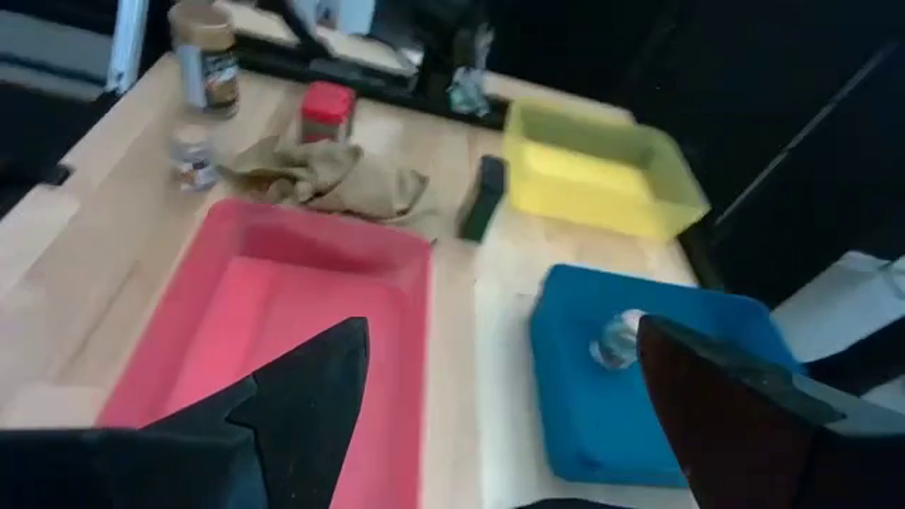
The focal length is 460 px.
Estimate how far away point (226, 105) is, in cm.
53.3
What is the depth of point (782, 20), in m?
1.130
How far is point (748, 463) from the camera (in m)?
0.068
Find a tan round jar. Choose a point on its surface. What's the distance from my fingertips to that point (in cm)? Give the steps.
Where the fingertips would meet: at (499, 335), depth: about 10.9 cm
Tan round jar: at (202, 33), depth: about 46.4 cm
Ahead = object depth - fingertip depth = 46.4 - 10.9 = 35.5 cm
Right of the fingertips: about -26.8 cm
Down from the fingertips: about -24.8 cm
Total distance = sqrt(ahead^2 + right^2 + down^2) = sqrt(35.5^2 + (-26.8)^2 + (-24.8)^2) = 50.9 cm
